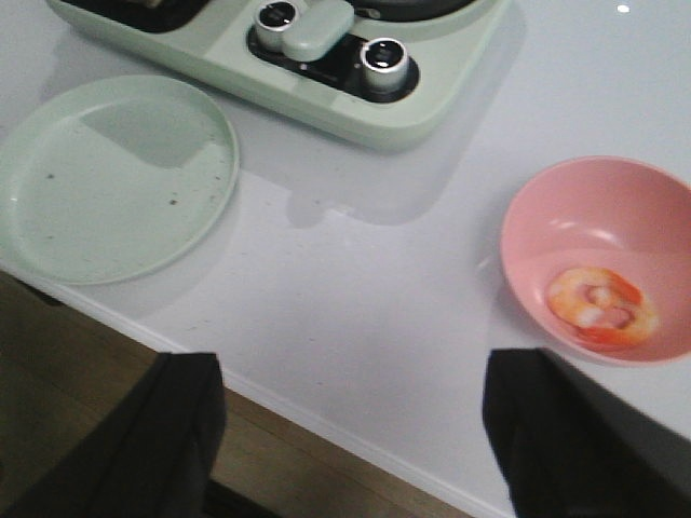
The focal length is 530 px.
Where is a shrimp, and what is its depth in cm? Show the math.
Pixel: (612, 315)
Edge pixels: (576, 332), (627, 281)
Size in the image = √((627 − 576)² + (332 − 281)²) = 72 px
Actual size ≈ 4.7 cm
Distance from the camera = focal length × actual size ÷ size in the image = 530 × 4.7 ÷ 72 = 34.6 cm
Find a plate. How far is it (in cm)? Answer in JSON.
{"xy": [119, 173], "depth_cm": 41.1}
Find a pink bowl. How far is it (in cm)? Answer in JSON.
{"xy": [612, 213], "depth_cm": 35.4}
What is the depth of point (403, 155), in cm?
41.7
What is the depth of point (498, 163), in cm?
41.1
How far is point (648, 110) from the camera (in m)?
0.429
